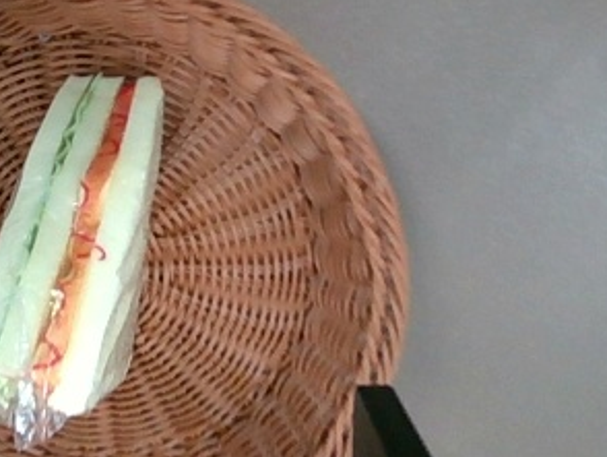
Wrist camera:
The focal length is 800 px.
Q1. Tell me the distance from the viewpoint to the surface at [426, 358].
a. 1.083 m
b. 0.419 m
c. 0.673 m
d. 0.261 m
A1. b

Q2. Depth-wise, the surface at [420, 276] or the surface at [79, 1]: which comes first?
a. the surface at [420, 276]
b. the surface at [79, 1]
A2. b

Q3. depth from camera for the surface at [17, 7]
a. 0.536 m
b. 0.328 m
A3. b

